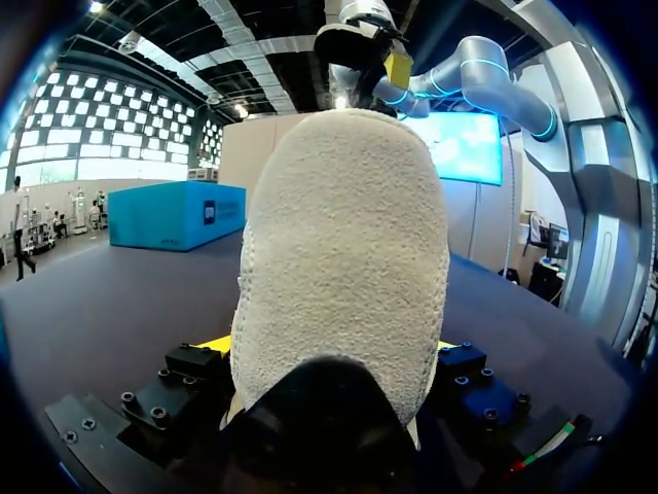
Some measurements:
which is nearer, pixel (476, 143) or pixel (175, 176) pixel (476, 143)
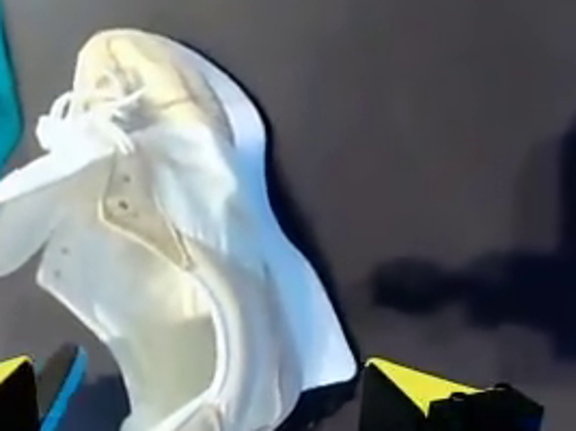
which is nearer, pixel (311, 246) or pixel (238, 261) pixel (238, 261)
